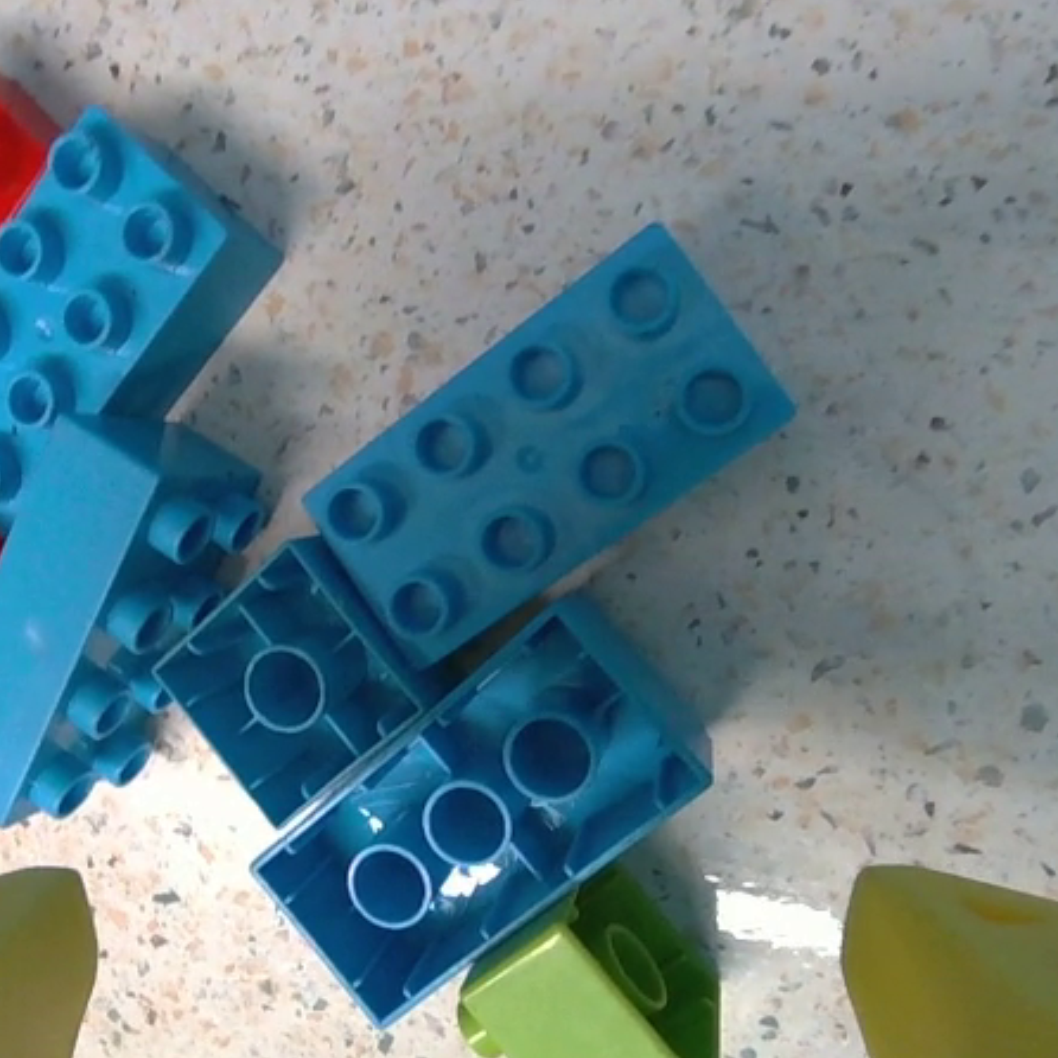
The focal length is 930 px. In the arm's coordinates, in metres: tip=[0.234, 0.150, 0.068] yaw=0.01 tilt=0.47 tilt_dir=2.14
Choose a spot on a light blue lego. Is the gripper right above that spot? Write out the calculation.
Light blue lego: at (561, 750)
Spot straight below the gripper: (534, 799)
Error right in the image ≈ 0.003 m
Error up in the image ≈ 0.006 m
Image right, in the arm's axes = (cos(yaw), sin(yaw)) = (cos(0.01), sin(0.01)) = (1.000, 0.010)
Image up, in the arm's axes = (-sin(yaw), cos(yaw)) = (-0.010, 1.000)
Move = error right × image right + error up × image up = 0.003 × (1.000, 0.010) + 0.006 × (-0.010, 1.000) = (0.003, 0.006) m
New position = tip + move = (0.234, 0.150) + (0.003, 0.006) = (0.237, 0.156) m
Distance to move = √(0.003² + 0.006²) = 0.007 m
Lined up (within 0.02 m)? 0.007 < 0.02, so yes
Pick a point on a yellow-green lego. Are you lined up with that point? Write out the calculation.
Yellow-green lego: at (598, 999)
Spot straight below the gripper: (534, 799)
Error right in the image ≈ 0.010 m
Error up in the image ≈ -0.024 m
Image right, in the arm's axes = (cos(yaw), sin(yaw)) = (cos(0.01), sin(0.01)) = (1.000, 0.010)
Image up, in the arm's axes = (-sin(yaw), cos(yaw)) = (-0.010, 1.000)
Move = error right × image right + error up × image up = 0.010 × (1.000, 0.010) + (-0.024) × (-0.010, 1.000) = (0.010, -0.024) m
New position = tip + move = (0.234, 0.150) + (0.010, -0.024) = (0.244, 0.126) m
Distance to move = √(0.010² + (-0.024)²) = 0.026 m
Lined up (within 0.02 m)? 0.026 ≥ 0.02, so no
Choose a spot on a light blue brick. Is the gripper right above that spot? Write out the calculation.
Light blue brick: at (629, 387)
Spot straight below the gripper: (534, 799)
Error right in the image ≈ 0.014 m
Error up in the image ≈ 0.056 m
Image right, in the arm's axes = (cos(yaw), sin(yaw)) = (cos(0.01), sin(0.01)) = (1.000, 0.010)
Image up, in the arm's axes = (-sin(yaw), cos(yaw)) = (-0.010, 1.000)
Move = error right × image right + error up × image up = 0.014 × (1.000, 0.010) + 0.056 × (-0.010, 1.000) = (0.013, 0.056) m
New position = tip + move = (0.234, 0.150) + (0.013, 0.056) = (0.247, 0.206) m
Distance to move = √(0.013² + 0.056²) = 0.057 m
Lined up (within 0.02 m)? 0.057 ≥ 0.02, so no
